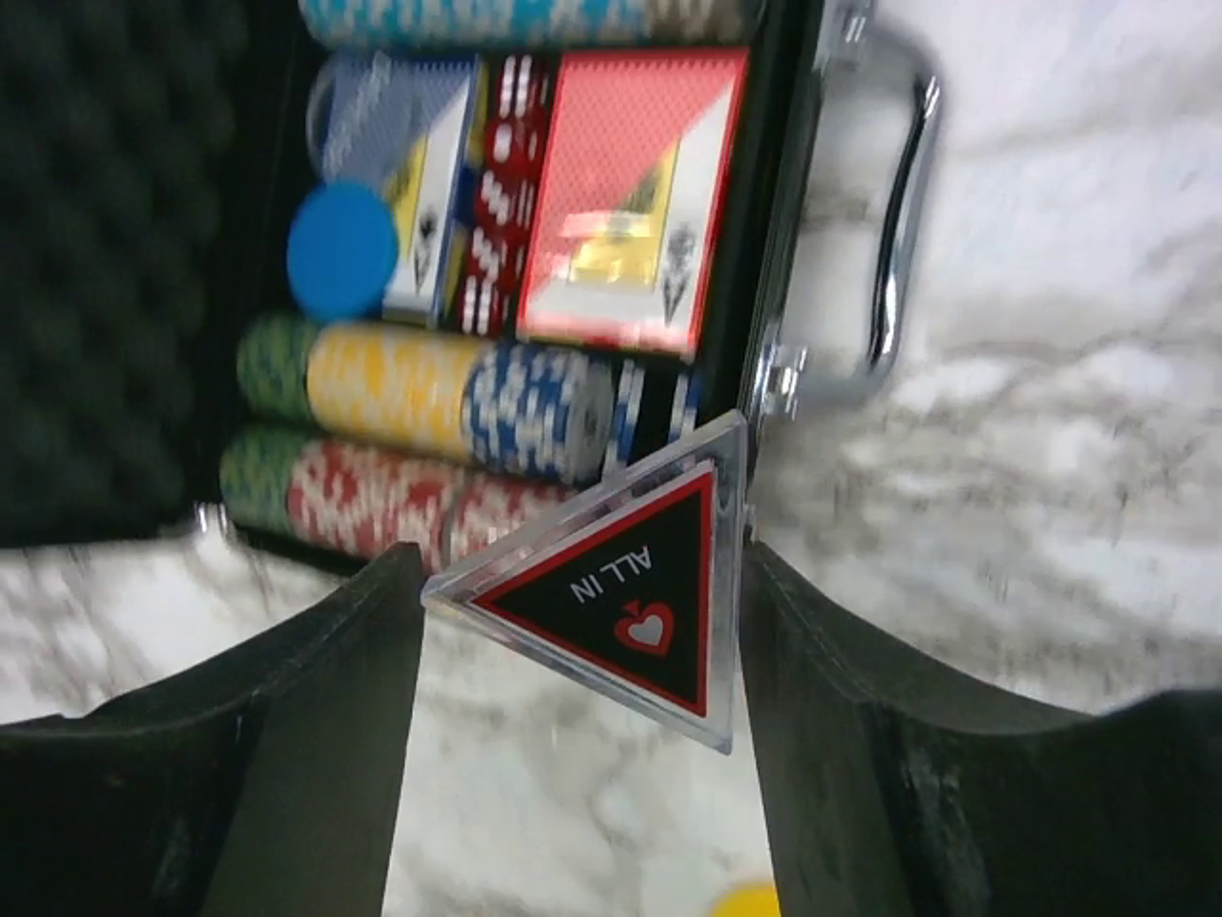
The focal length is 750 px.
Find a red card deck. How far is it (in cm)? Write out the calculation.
Position in the image: (642, 119)
Endpoints: (605, 344), (655, 52)
Apparent span = √((655 - 605)² + (344 - 52)²) = 296 px
True span ≈ 9.4 cm
Distance = focal length · true span / apparent span = 750 · 9.4 / 296 = 23.8 cm
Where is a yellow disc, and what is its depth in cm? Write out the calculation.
Position in the image: (384, 383)
Endpoints: (382, 441), (403, 329)
Apparent span = √((403 - 382)² + (441 - 329)²) = 114 px
True span ≈ 4.0 cm
Distance = focal length · true span / apparent span = 750 · 4.0 / 114 = 26.3 cm
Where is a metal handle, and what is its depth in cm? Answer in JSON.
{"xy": [888, 56], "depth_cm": 22.1}
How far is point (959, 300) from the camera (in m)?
0.229
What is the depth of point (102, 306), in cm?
26.0
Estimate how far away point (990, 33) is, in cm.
22.6
